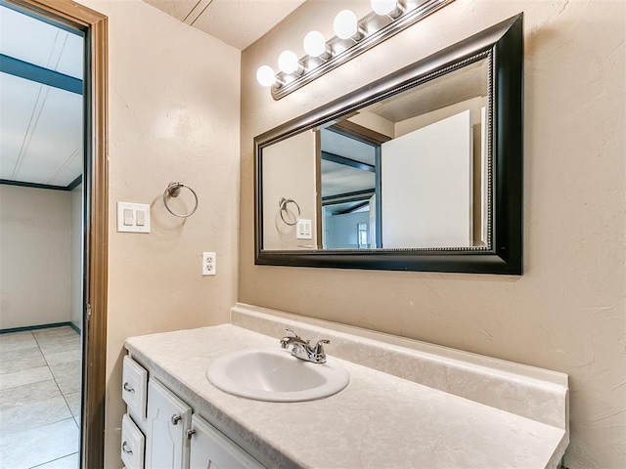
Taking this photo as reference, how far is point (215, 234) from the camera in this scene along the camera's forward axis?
1.64 metres

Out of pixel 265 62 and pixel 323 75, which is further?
pixel 265 62

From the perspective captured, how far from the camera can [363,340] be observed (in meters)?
1.09

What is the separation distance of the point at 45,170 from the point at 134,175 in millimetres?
3870

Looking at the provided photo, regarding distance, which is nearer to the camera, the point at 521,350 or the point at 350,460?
the point at 350,460

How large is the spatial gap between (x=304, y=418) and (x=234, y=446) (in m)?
0.17

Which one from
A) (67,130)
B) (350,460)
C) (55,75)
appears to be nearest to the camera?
(350,460)

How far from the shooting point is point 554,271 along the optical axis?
0.76 m

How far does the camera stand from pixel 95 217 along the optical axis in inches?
50.4

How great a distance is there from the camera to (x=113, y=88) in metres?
1.34

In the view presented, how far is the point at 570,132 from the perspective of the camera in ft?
2.44

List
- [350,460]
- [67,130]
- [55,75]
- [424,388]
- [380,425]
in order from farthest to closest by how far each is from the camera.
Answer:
[67,130]
[55,75]
[424,388]
[380,425]
[350,460]

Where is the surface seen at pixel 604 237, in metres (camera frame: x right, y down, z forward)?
(0.61, 0.01, 0.70)

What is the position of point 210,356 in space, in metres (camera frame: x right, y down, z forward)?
(-0.35, 0.42, 1.16)

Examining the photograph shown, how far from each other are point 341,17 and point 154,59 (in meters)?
0.86

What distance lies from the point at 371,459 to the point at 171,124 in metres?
1.48

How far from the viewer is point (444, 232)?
0.96 meters

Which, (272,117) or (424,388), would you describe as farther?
(272,117)

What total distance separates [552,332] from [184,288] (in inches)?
53.6

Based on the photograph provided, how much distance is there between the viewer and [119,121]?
135cm

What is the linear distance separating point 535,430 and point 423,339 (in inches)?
13.1

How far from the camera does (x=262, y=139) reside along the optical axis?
1590mm

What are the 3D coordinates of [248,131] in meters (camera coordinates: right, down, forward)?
(-0.32, -0.52, 1.70)
